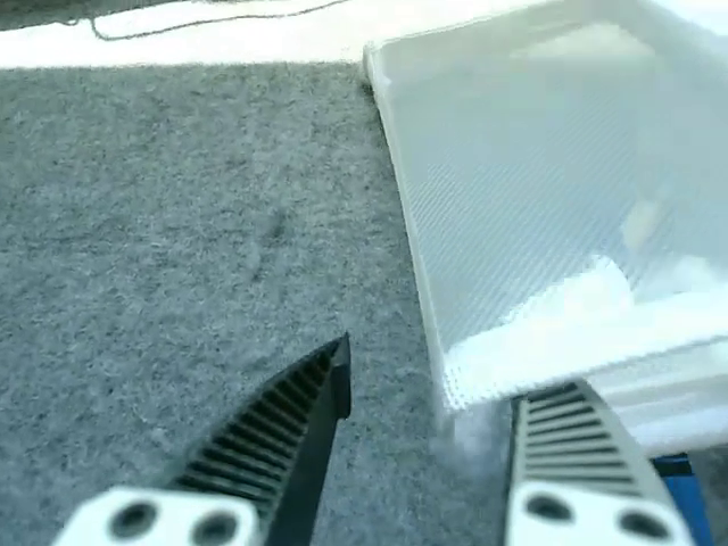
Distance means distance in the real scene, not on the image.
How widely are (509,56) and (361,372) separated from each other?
6.95 inches

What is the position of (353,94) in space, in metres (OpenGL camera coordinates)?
(-0.005, 0.094, -0.271)

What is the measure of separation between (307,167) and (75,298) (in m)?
0.12

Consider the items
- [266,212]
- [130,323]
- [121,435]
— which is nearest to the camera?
[121,435]

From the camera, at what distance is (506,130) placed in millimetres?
229

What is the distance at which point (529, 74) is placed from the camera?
24.9cm

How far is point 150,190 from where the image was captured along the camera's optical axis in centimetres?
25.2

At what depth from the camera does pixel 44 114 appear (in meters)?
0.28

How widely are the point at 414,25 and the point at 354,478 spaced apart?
0.790 ft

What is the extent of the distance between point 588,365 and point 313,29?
0.26 metres

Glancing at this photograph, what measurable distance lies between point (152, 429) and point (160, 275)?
2.65 inches

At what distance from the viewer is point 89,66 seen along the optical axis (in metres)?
0.30

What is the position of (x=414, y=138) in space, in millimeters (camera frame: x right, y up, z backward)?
(24, 64, -242)

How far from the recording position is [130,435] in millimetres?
199

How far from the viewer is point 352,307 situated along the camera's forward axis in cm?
21.6

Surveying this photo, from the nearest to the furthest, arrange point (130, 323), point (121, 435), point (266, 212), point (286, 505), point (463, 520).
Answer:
1. point (286, 505)
2. point (463, 520)
3. point (121, 435)
4. point (130, 323)
5. point (266, 212)

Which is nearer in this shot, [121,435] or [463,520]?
[463,520]

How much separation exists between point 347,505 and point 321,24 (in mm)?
254

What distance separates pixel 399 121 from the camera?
25.1 centimetres

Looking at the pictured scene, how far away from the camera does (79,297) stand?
0.23m

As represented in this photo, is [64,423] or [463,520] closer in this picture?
[463,520]

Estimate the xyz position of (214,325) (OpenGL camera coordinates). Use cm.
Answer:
(-6.3, -2.2, -21.7)

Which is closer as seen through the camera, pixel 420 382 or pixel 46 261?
pixel 420 382
